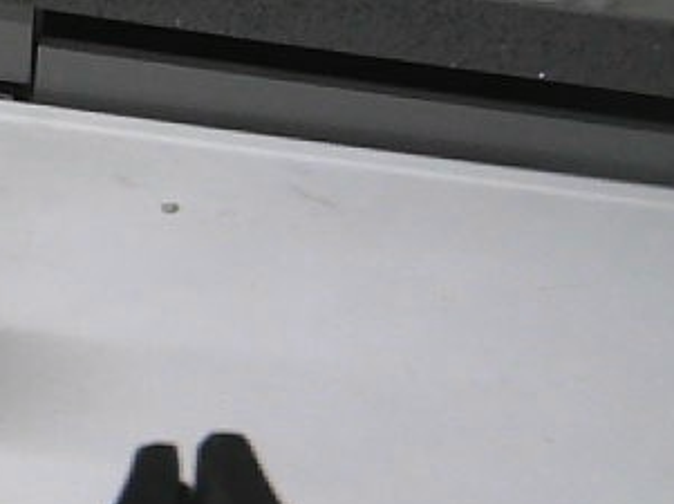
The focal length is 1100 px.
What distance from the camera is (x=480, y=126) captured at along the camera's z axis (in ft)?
2.00

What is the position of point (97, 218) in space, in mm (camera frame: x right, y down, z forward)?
(-109, -15, 494)

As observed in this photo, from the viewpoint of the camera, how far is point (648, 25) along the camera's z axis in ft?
1.87

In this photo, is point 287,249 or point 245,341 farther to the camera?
point 287,249

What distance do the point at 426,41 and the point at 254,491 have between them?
1.589 ft

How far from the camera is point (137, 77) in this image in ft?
1.91

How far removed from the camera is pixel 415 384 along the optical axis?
1.433 feet

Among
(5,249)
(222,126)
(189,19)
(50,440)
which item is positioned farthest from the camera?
(222,126)

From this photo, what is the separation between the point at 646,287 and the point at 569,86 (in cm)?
13.9

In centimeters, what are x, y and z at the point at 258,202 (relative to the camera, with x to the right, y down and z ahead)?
(-3.8, -2.4, 53.3)

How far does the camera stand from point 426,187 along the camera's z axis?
0.58 m

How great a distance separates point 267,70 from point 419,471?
279 mm

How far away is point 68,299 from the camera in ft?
1.44

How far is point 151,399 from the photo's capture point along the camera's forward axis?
39.8 cm

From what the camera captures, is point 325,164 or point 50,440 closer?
point 50,440

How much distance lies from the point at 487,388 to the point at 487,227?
0.426 ft

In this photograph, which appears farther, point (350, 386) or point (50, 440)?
point (350, 386)

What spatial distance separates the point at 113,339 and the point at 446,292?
155 millimetres

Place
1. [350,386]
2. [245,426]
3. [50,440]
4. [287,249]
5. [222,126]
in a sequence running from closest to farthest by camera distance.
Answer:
1. [50,440]
2. [245,426]
3. [350,386]
4. [287,249]
5. [222,126]

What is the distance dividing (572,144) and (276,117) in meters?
0.16

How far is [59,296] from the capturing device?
438 millimetres

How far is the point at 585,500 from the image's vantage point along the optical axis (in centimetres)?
40.0

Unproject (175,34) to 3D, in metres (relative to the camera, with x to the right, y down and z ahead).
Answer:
(-0.088, -0.119, 0.594)
